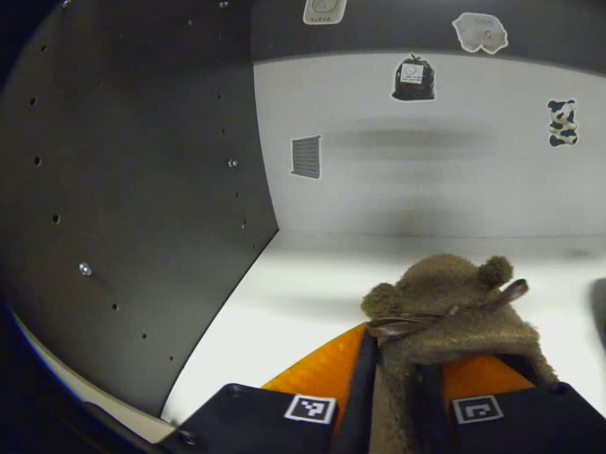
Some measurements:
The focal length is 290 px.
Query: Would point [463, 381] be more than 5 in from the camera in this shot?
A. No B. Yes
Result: A.
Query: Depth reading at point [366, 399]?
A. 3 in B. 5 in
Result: A.
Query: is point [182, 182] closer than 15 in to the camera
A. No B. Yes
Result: B.
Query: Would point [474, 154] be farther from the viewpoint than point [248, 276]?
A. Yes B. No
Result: B.
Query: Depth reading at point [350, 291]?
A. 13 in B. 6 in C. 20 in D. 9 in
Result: D.
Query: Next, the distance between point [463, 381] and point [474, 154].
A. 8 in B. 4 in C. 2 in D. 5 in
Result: A.
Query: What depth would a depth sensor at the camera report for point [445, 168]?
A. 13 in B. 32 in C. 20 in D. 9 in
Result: D.
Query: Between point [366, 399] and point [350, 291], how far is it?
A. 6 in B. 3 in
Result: A.
